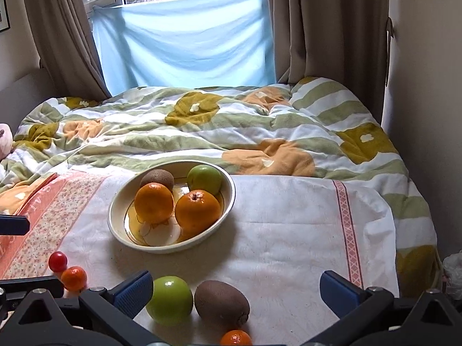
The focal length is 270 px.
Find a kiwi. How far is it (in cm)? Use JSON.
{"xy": [156, 178], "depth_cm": 41.4}
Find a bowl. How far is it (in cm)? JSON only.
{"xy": [117, 224], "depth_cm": 38.3}
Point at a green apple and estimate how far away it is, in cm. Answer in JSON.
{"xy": [205, 178], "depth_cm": 39.9}
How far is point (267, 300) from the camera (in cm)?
29.9
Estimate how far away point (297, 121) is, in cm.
89.9
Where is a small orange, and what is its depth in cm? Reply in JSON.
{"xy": [236, 338], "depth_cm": 23.8}
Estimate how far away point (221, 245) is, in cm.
36.5
